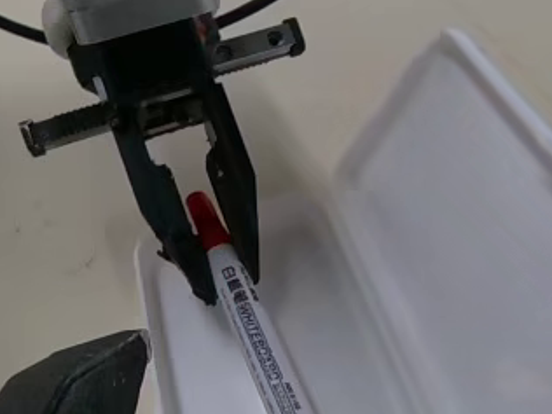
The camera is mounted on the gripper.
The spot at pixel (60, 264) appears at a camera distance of 31.1 cm.
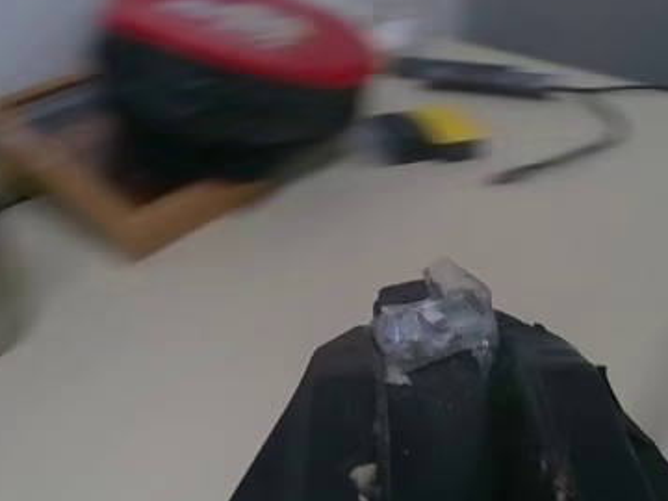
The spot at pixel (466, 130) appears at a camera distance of 55.3 cm.
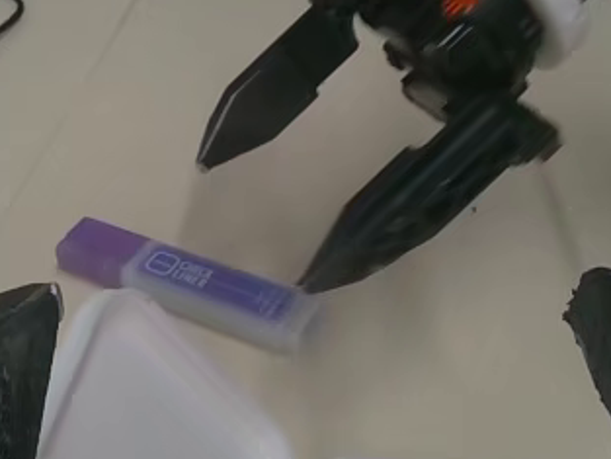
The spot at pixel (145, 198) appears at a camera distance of 36.1 cm.
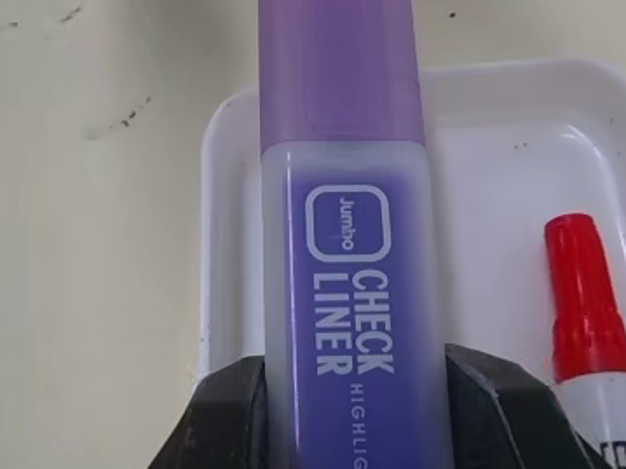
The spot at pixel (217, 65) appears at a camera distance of 17.4 cm.
